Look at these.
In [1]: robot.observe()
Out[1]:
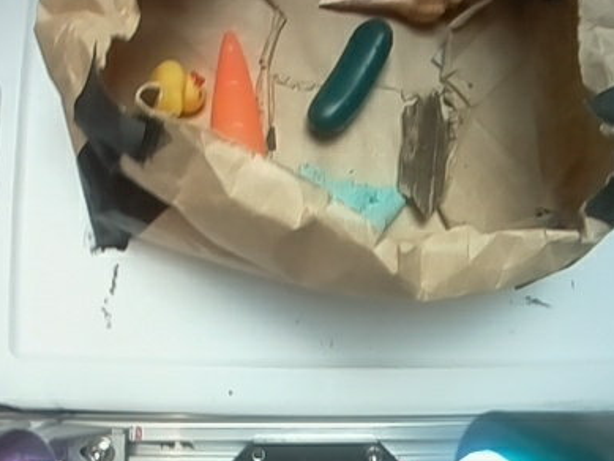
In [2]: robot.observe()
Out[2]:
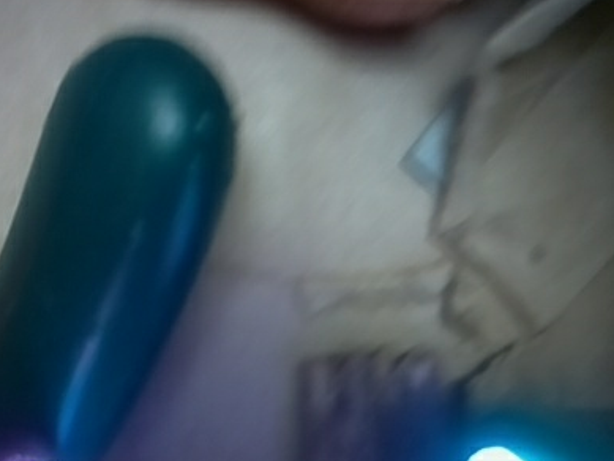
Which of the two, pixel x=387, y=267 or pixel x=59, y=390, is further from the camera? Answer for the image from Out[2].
pixel x=387, y=267
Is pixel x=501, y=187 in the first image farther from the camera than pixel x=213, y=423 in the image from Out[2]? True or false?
true
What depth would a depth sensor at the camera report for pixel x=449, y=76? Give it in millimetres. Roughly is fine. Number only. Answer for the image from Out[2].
93
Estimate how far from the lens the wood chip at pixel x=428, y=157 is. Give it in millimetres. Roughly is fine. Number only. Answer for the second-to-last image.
314
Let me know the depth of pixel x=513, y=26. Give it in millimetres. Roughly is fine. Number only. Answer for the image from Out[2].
82
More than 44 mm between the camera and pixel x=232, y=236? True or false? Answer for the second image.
true
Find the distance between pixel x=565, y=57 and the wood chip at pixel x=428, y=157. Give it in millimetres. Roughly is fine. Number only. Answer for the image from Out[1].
99
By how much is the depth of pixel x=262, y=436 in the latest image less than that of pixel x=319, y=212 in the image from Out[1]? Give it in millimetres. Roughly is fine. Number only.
113
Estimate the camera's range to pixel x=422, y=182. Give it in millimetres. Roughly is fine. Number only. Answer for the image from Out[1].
311
